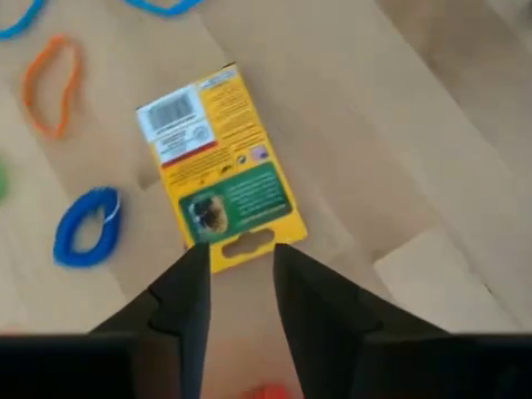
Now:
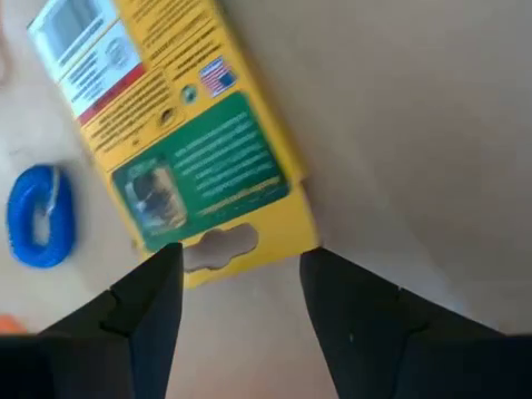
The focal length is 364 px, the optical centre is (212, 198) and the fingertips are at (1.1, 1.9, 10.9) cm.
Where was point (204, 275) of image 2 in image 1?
[240, 259]
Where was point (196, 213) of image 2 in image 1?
[235, 223]
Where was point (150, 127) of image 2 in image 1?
[214, 174]
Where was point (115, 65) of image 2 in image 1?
[197, 139]
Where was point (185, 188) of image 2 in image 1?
[230, 209]
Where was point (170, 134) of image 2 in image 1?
[227, 179]
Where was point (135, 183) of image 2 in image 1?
[196, 205]
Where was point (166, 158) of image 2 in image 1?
[221, 192]
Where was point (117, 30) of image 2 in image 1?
[203, 123]
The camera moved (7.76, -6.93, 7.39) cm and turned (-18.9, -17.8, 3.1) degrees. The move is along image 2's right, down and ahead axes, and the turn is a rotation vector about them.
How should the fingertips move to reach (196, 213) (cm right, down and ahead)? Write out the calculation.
In image 1: (235, 223)
Lens distortion: small
With the camera's turn undone = (235, 223) rotated by (18.9, 17.8, -3.1) degrees = (357, 92)
Shift in x = 357 - 196 = 161 px
Pixels from centre = 357 - 212 = 145 px
Depth = (focal length × move right - pixels from centre × move ahead) / shift = (364 × 7.76 - 145 × 7.39) / 161 = (2824.64 - 1071.55) / 161 = 1753.09 / 161 = 10.9 cm
Right of the camera = (x - centre x) × depth / focal length = (196 - 212) × 10.9 / 364 = -0.5 cm
Down from the camera = (y - centre y) × depth / focal length = (213 - 198) × 10.9 / 364 = 0.4 cm
Offset = (right, down, depth) - fingertips = (-0.5, 0.4, 10.9) - (1.1, 1.9, 10.9) = (-1.6, -1.5, 0.0) cm
Between the fingers? maybe
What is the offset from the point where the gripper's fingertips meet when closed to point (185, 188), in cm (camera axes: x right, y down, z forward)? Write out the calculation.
In image 1: (230, 209)
Lens distortion: small
With the camera's turn undone = (230, 209) rotated by (18.9, 17.8, -3.1) degrees = (351, 76)
Shift in x = 351 - 185 = 166 px
Pixels from centre = 351 - 212 = 139 px
Depth = (focal length × move right - pixels from centre × move ahead) / shift = (364 × 7.76 - 139 × 7.39) / 166 = (2824.64 - 1027.21) / 166 = 1797.43 / 166 = 10.8 cm
Right of the camera = (x - centre x) × depth / focal length = (185 - 212) × 10.8 / 364 = -0.8 cm
Down from the camera = (y - centre y) × depth / focal length = (188 - 198) × 10.8 / 364 = -0.3 cm
Offset = (right, down, depth) - fingertips = (-0.8, -0.3, 10.8) - (1.1, 1.9, 10.9) = (-1.9, -2.2, -0.1) cm
Between the fingers? no
